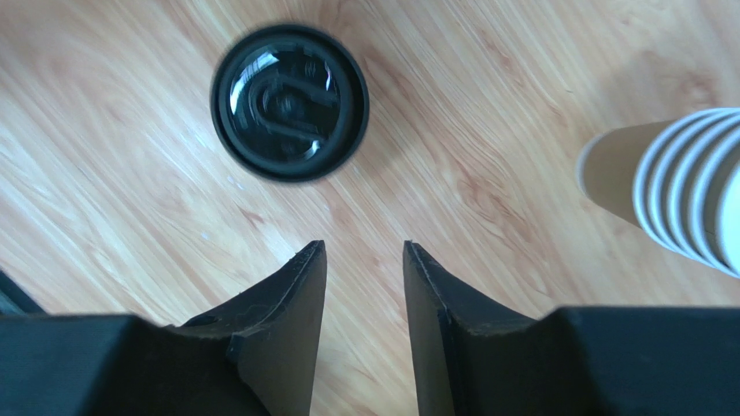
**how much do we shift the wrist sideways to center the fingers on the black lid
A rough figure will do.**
Best guess: 4cm left.

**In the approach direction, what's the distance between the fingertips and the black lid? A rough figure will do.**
Close to 9cm.

